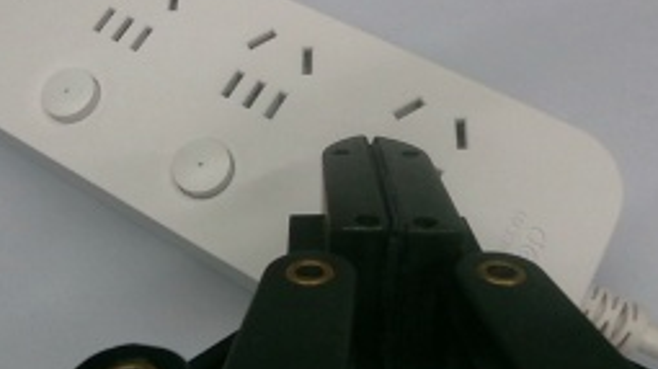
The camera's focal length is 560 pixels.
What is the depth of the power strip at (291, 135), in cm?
14.5
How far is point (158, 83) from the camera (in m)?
0.145
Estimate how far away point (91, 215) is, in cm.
16.9
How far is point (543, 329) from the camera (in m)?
0.067
